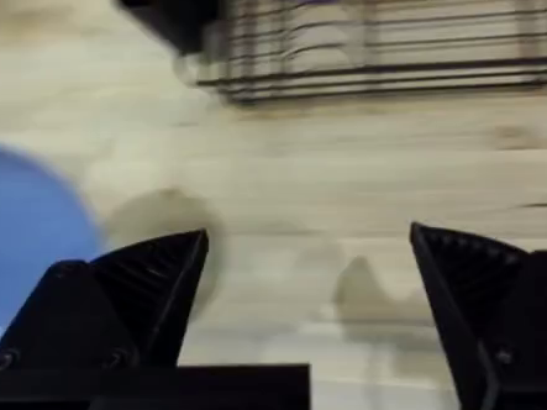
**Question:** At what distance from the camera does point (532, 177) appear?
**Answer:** 0.444 meters.

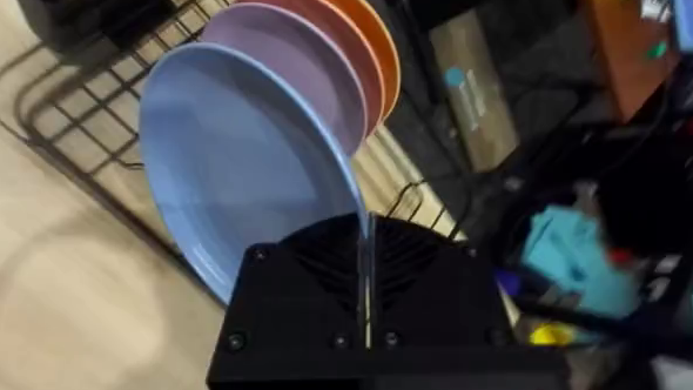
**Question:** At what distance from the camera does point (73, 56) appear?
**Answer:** 0.391 meters.

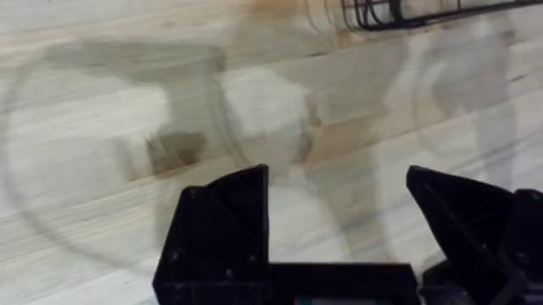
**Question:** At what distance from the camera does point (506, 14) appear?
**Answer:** 0.526 meters.

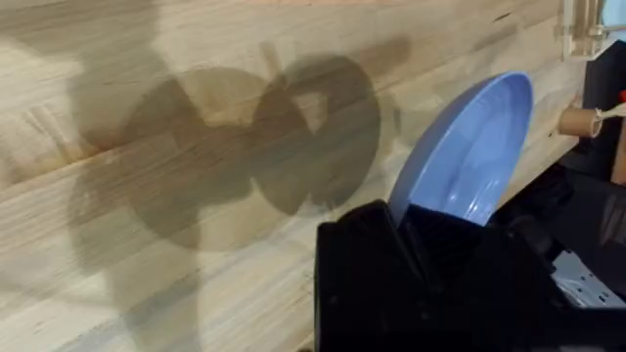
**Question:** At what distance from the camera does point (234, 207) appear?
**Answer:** 0.361 meters.

